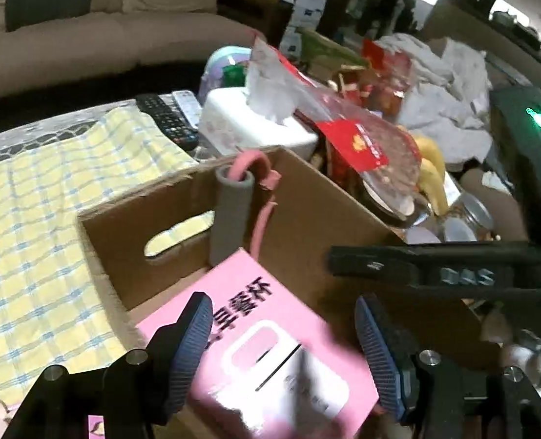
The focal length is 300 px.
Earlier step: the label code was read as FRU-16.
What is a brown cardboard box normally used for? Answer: storing or carrying things
Is distance camera to the pink cardboard box at pixel [272, 361] smaller than 300 mm? (yes/no) Answer: Yes.
What's the depth of the spot at pixel [61, 186] in this frame? Answer: Approx. 331 mm.
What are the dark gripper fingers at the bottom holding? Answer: nothing, they are apart
Which is the closer of the two, the spot at pixel [262, 160] or the spot at pixel [302, 342]? Answer: The spot at pixel [302, 342].
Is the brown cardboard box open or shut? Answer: open
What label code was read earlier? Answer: The label code read earlier was FRU-16.
